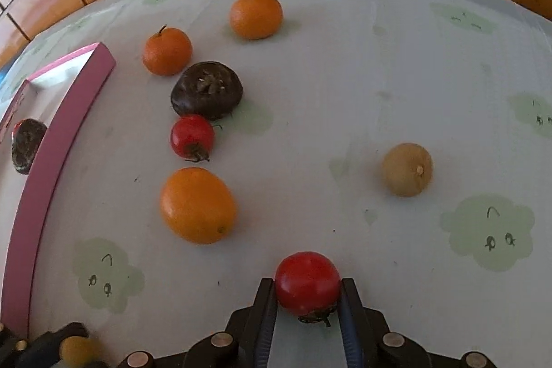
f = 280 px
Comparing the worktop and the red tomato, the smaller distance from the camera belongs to the red tomato.
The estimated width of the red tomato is 2.7 cm.
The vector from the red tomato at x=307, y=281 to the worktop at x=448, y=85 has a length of 16.1 cm.
